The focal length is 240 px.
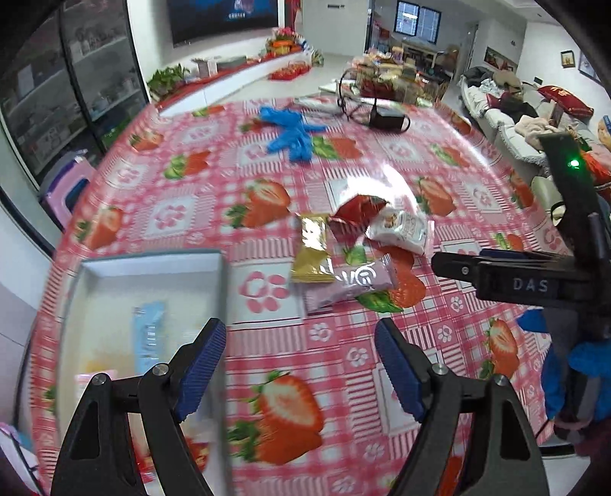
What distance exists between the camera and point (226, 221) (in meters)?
0.271

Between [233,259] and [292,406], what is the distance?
158 mm

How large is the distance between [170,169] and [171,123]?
0.221 metres

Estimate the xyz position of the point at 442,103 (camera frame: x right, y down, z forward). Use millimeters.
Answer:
(399, -439, 455)

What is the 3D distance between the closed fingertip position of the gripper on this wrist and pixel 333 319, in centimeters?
8.9

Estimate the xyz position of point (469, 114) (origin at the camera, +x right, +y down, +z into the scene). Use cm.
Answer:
(205.8, -177.0, 186.1)

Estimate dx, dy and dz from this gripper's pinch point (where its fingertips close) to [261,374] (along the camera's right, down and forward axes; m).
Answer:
(-0.033, 0.064, 0.053)

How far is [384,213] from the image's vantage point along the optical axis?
26.5cm

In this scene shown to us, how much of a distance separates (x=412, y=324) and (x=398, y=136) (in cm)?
38.0

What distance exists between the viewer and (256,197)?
290 mm

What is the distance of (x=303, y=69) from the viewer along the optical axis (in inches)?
92.39

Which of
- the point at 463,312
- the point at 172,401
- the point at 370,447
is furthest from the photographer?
the point at 463,312

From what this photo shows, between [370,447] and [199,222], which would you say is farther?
[199,222]

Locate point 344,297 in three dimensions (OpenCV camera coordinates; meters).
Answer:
(0.042, 0.035, 0.215)

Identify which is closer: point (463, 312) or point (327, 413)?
point (327, 413)

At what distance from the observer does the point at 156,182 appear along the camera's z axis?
1.049 feet

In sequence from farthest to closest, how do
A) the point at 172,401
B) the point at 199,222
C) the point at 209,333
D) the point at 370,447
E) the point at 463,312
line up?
1. the point at 199,222
2. the point at 463,312
3. the point at 370,447
4. the point at 209,333
5. the point at 172,401

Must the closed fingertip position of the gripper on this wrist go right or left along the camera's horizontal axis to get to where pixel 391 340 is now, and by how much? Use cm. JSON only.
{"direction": "right", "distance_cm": 4.1}

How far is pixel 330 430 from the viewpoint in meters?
0.157

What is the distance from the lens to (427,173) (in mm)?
333

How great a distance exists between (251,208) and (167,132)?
0.363 meters

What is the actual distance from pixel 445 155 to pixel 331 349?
0.432 m

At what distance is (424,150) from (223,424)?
0.511 meters

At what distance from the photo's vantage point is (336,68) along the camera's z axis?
2667 millimetres

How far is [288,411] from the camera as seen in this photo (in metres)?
0.167

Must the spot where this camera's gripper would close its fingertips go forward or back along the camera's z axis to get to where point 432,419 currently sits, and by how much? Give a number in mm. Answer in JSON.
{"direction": "back", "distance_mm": 80}

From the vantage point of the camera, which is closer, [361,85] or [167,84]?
[361,85]
